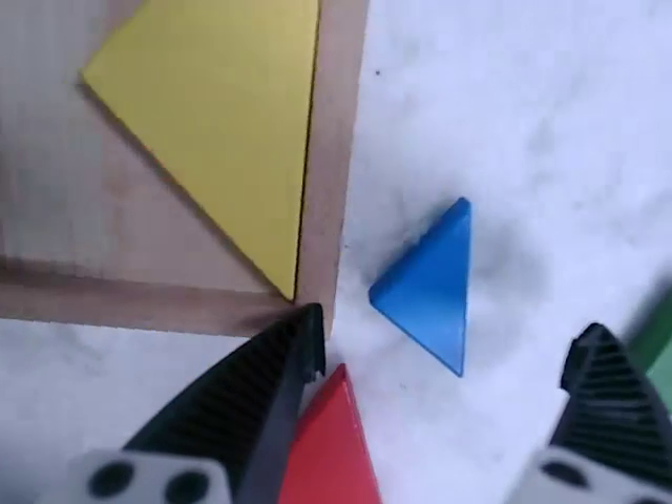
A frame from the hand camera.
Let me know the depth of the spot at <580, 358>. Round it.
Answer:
4 in.
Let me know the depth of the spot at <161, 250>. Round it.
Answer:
5 in.
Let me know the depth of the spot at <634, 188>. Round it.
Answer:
5 in.
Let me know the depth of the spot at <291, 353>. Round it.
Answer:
4 in.
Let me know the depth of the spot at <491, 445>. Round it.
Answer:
6 in.
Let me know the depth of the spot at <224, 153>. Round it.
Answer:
4 in.
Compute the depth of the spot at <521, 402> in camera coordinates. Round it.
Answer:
5 in.
